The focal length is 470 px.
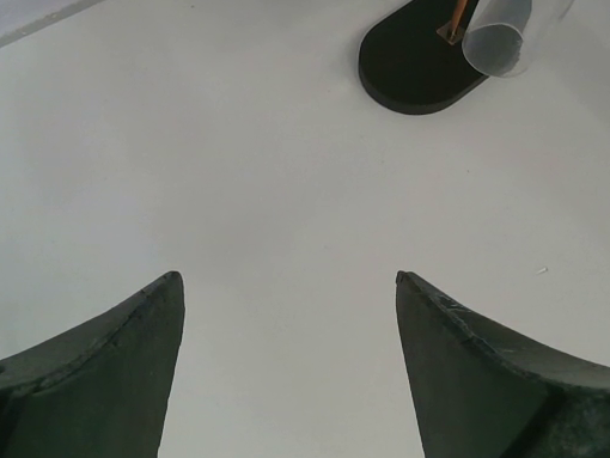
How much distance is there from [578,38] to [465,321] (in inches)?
21.11

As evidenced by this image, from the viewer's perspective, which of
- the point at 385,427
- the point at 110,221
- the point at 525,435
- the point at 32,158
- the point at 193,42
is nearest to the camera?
the point at 525,435

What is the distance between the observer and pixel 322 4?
54.0 cm

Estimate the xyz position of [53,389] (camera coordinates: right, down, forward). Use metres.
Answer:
(-0.038, 0.024, 0.068)

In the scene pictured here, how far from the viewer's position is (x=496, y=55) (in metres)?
0.339

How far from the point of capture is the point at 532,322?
0.406m

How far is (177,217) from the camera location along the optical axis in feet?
1.487

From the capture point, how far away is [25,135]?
1.619 ft

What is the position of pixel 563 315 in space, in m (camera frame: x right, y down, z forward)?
(0.225, 0.075, 0.407)

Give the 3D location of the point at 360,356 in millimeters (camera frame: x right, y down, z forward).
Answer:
(48, 110, 401)

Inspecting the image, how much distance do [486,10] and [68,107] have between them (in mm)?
428

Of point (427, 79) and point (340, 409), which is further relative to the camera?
point (427, 79)

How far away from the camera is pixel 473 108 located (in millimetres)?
483

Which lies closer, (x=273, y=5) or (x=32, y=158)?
(x=32, y=158)

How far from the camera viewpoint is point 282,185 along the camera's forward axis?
46.0 cm

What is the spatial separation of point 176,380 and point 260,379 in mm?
73

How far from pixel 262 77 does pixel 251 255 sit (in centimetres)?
20.4

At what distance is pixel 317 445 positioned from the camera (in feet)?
1.241

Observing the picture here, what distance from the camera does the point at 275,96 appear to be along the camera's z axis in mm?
498

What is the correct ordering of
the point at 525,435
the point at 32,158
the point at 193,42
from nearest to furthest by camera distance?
the point at 525,435
the point at 32,158
the point at 193,42

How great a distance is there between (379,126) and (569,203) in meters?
0.196

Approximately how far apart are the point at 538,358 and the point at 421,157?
15.87 inches

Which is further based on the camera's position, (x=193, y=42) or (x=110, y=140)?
(x=193, y=42)
